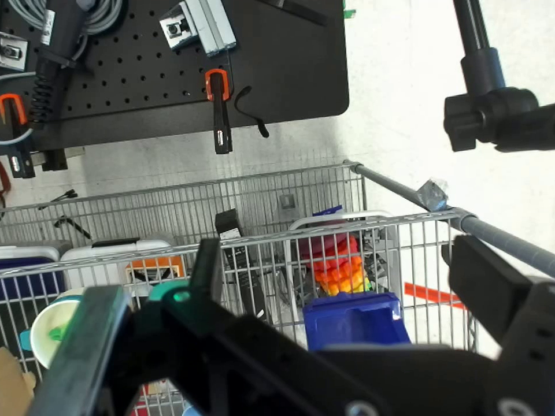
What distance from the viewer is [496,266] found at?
135 mm

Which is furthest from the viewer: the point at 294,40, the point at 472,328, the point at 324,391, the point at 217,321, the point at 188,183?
the point at 188,183

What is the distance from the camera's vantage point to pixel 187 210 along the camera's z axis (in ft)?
4.174

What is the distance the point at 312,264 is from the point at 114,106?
625 mm

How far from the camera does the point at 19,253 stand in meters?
1.031

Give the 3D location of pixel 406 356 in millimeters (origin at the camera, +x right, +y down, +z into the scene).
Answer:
(28, 33, 94)

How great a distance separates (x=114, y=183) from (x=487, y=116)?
1.104m

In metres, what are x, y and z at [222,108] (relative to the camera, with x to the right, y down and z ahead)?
(-0.071, -0.127, 0.538)

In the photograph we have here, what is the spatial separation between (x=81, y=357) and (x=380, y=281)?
3.585ft

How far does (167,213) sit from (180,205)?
46 millimetres

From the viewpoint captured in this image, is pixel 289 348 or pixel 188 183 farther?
pixel 188 183

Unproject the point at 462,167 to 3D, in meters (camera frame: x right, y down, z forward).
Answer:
(0.591, -0.129, 1.382)

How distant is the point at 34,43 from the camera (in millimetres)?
530

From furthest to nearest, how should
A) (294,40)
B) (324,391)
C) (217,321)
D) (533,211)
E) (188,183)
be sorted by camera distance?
(533,211) → (188,183) → (294,40) → (217,321) → (324,391)

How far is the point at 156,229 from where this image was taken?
50.18 inches

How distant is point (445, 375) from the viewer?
0.289 ft

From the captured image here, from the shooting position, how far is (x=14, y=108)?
537 millimetres

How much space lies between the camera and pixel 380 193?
1.316 m

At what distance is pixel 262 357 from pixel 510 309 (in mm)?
85

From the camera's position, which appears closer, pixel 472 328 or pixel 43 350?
pixel 43 350

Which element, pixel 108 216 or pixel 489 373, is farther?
pixel 108 216

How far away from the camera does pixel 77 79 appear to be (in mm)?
549

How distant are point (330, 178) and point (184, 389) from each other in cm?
120.4
